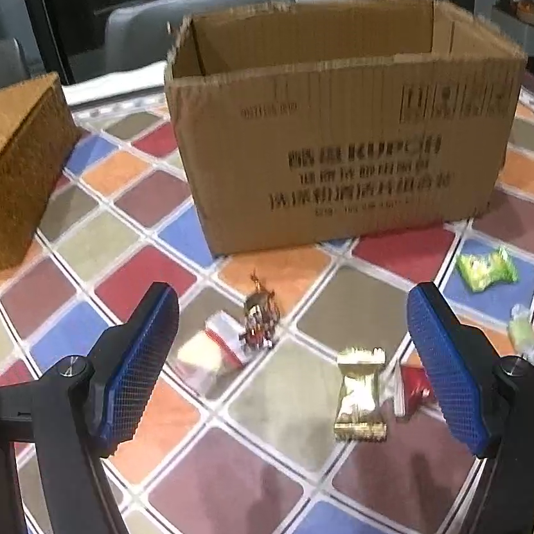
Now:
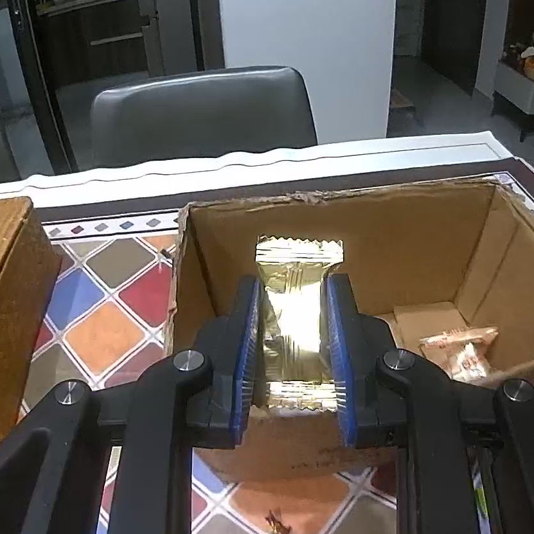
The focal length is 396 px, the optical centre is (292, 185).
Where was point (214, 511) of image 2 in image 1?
[203, 284]
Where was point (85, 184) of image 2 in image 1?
[101, 85]
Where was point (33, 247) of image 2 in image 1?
[58, 112]
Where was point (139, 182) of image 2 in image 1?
[150, 78]
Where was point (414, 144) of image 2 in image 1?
hidden
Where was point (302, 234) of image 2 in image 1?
[279, 38]
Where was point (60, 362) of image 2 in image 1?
[75, 197]
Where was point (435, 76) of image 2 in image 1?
hidden
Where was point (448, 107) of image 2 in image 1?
hidden
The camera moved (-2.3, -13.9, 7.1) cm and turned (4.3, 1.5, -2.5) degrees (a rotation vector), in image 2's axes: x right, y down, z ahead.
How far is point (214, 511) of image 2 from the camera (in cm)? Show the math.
In image 1: (203, 284)
Lens distortion: too large to triangulate
Depth by eye ~ 20.7 cm
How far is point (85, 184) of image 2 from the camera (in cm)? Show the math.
In image 1: (101, 85)
Lens distortion: too large to triangulate
Depth by eye ~ 55.6 cm
